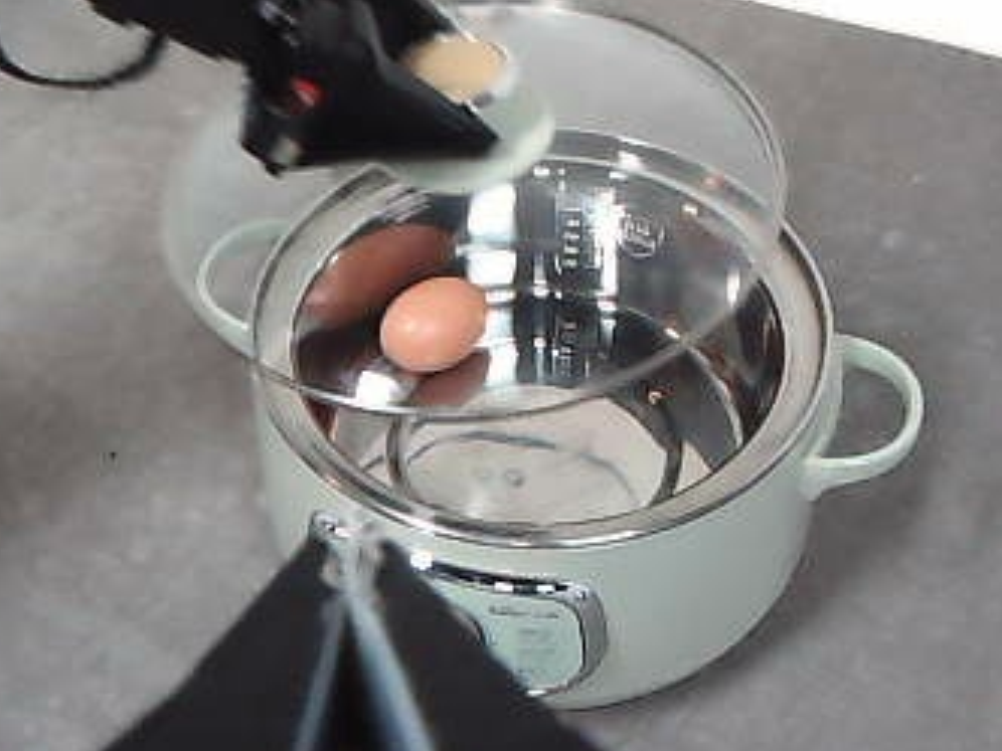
<question>From this photo, how wide is the egg?
A) 53 mm
B) 36 mm
C) 114 mm
D) 77 mm</question>
<answer>A</answer>
<question>Pick the farther one: the pot or the lid.
A) the pot
B) the lid</question>
<answer>B</answer>
<question>The egg is how far from the camera?
A) 2828 mm
B) 631 mm
C) 5987 mm
D) 1336 mm</question>
<answer>B</answer>
